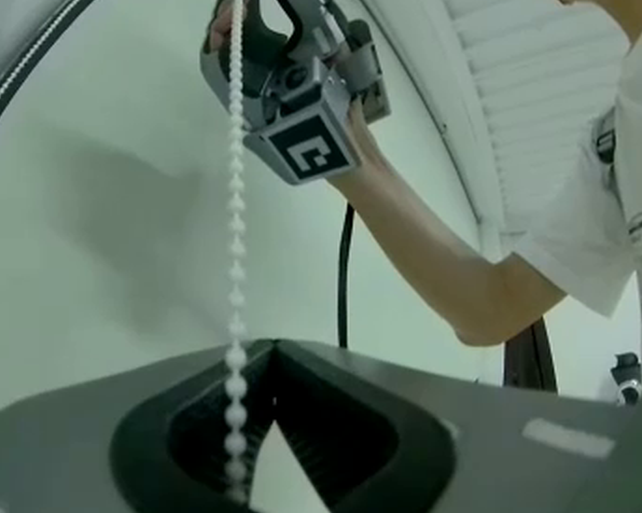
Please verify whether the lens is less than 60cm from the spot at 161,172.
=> Yep.
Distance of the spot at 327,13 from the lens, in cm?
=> 15.9cm.
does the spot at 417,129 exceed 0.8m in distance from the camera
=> Yep.
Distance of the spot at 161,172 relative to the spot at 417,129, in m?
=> 1.285m.
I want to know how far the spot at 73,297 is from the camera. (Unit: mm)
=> 199mm.
